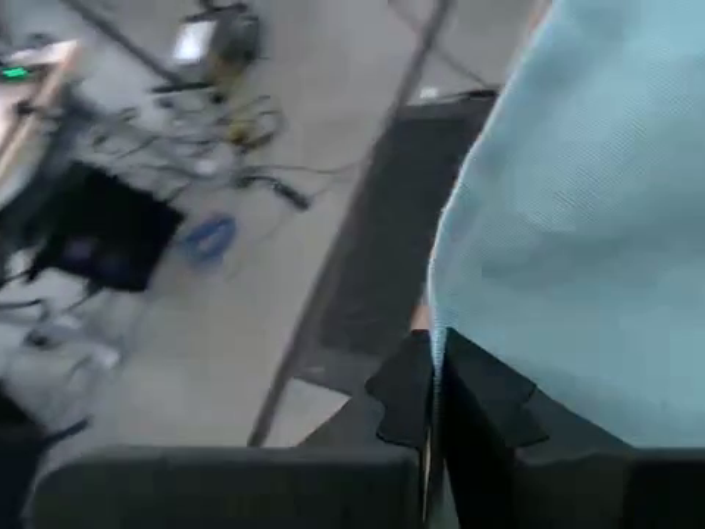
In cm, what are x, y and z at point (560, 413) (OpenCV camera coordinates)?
(2.9, 2.1, 6.3)

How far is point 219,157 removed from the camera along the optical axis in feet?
8.429

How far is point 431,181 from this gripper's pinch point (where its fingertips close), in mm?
806

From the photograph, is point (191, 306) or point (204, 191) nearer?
point (191, 306)

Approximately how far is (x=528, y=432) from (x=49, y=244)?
8.220ft

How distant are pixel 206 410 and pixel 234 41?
208.1 cm

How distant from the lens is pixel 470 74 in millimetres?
1782

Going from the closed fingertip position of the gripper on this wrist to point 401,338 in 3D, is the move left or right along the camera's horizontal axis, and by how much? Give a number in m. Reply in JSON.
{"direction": "right", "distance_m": 0.064}

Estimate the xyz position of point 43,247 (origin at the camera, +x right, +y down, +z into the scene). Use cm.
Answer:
(-133.1, -7.2, 215.7)

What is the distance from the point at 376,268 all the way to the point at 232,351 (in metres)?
1.203

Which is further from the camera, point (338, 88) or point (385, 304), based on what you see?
point (338, 88)

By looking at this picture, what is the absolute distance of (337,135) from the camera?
2091 millimetres

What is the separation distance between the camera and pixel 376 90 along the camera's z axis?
2.054 metres

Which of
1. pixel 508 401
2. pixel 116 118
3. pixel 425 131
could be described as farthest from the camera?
pixel 116 118

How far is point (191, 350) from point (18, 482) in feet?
3.415

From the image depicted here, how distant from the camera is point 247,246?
212.4cm

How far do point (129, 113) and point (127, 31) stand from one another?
574mm

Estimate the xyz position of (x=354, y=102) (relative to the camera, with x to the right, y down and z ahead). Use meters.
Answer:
(0.013, -0.715, 2.109)

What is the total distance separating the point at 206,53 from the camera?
2768 mm

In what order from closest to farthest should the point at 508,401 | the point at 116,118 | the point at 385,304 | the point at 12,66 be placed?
the point at 508,401, the point at 385,304, the point at 12,66, the point at 116,118

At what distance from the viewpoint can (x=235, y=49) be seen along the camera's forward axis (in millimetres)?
2827

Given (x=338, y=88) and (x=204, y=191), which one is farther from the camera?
(x=204, y=191)

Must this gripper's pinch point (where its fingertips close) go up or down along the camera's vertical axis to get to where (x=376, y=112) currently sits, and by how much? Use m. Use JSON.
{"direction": "up", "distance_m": 0.657}

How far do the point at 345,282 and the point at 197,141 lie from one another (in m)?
2.167

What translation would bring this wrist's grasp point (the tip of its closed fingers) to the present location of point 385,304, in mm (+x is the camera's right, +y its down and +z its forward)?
(40, 51, 732)

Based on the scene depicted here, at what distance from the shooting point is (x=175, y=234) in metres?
2.520

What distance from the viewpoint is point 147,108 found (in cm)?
283.5
